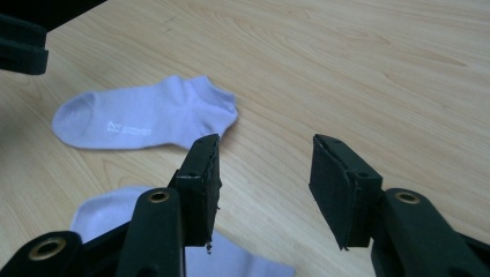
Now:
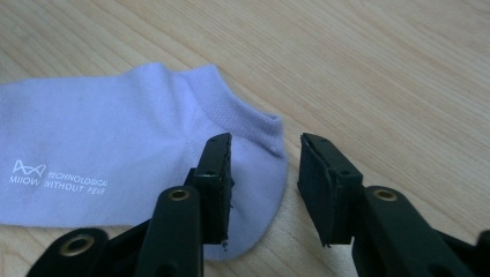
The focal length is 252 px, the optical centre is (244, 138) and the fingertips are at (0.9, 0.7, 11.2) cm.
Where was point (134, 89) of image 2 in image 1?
[163, 88]
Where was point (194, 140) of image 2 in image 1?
[193, 107]
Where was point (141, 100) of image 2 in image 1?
[167, 93]
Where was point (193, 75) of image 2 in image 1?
[194, 81]
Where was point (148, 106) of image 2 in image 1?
[170, 94]
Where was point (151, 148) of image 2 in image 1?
[172, 112]
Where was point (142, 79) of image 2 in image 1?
[168, 83]
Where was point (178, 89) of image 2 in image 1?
[186, 87]
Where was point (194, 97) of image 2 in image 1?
[194, 90]
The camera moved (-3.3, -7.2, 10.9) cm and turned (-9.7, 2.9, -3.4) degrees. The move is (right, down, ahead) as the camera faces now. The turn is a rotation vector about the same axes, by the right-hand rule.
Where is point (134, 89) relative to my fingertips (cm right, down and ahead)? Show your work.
In image 1: (163, 88)
Lens distortion: small
Without the rotation = (163, 88) rotated by (9.7, -2.9, 3.4) degrees = (149, 35)
Parallax in y = 35 - 89 = -54 px
Pixels from centre = 35 - 138 = -103 px
Depth = (focal length * move down - pixels from centre * move ahead) / parallax = (252 * (-7.2) - (-103) * 10.9) / (-54) = (-1814.4 - (-1122.7)) / (-54) = -691.7 / (-54) = 12.8 cm
Right of the camera = (x - centre x) * depth / focal length = (134 - 244) * 12.8 / 252 = -5.6 cm
Down from the camera = (y - centre y) * depth / focal length = (89 - 138) * 12.8 / 252 = -2.5 cm
From the fingertips = (right, down, depth) - fingertips = (-5.6, -2.5, 12.8) - (0.9, 0.7, 11.2) = (-6.5, -3.2, 1.6) cm
Is that point where the fingertips would close? no
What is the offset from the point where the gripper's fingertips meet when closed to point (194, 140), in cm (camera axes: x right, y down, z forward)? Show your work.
In image 1: (193, 107)
Lens distortion: small
Without the rotation = (193, 107) rotated by (9.7, -2.9, 3.4) degrees = (181, 58)
Parallax in y = 58 - 140 = -82 px
Pixels from centre = 58 - 138 = -80 px
Depth = (focal length * move down - pixels from centre * move ahead) / parallax = (252 * (-7.2) - (-80) * 10.9) / (-82) = (-1814.4 - (-872)) / (-82) = -942.4 / (-82) = 11.5 cm
Right of the camera = (x - centre x) * depth / focal length = (194 - 244) * 11.5 / 252 = -2.3 cm
Down from the camera = (y - centre y) * depth / focal length = (140 - 138) * 11.5 / 252 = 0.1 cm
From the fingertips = (right, down, depth) - fingertips = (-2.3, 0.1, 11.5) - (0.9, 0.7, 11.2) = (-3.2, -0.6, 0.3) cm
Is that point where the fingertips would close? maybe
